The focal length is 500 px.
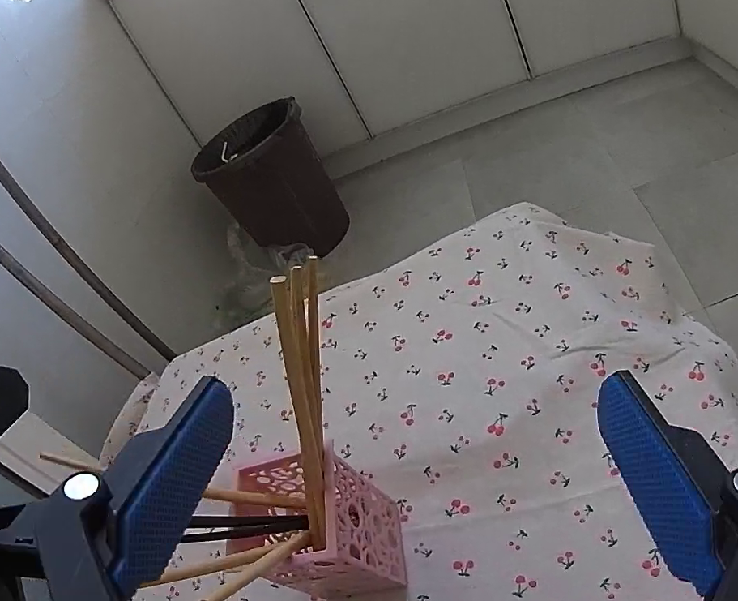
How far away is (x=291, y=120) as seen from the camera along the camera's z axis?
899 millimetres

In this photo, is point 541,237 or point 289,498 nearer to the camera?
point 289,498

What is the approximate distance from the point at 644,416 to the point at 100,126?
1.016m

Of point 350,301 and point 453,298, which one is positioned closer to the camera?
point 453,298

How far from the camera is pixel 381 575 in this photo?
27.7 centimetres

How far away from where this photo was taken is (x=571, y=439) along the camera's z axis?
12.49 inches

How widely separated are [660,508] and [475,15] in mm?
1063

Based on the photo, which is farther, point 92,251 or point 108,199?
point 108,199

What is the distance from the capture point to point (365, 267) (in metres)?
0.985

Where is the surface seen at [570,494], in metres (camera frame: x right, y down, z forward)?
(0.128, 0.131, 0.292)

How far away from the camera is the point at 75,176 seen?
2.496 feet

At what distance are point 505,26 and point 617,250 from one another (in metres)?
0.734

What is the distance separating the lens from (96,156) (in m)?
0.820

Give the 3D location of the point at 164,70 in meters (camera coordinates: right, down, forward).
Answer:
(-0.490, -0.518, 1.010)

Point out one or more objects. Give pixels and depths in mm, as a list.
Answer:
- pink perforated basket (345,532): 262 mm
- brown bin (272,175): 908 mm
- cherry-print tablecloth (507,362): 375 mm

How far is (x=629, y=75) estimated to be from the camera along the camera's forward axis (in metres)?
0.994

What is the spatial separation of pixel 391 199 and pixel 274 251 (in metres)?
0.293

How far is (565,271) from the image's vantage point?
0.399 meters
